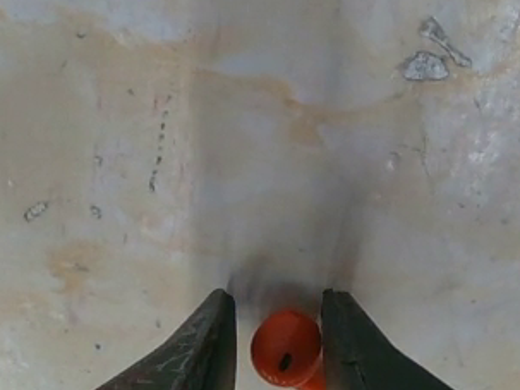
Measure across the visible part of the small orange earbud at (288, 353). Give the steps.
Physical size ≈ 1.7 cm
Endpoints: (288, 308), (288, 387)
Apparent size = 387 - 308 = 79 px
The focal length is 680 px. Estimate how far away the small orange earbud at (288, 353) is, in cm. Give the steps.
Depth = focal length × physical size / apparent size = 680 × 1.7 / 79 = 14.6 cm
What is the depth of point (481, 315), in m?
0.15
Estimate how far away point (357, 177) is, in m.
0.14
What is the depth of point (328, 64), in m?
0.13
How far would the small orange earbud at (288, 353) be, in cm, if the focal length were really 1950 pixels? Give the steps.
Depth = focal length × physical size / apparent size = 1950 × 1.7 / 79 = 42.0 cm
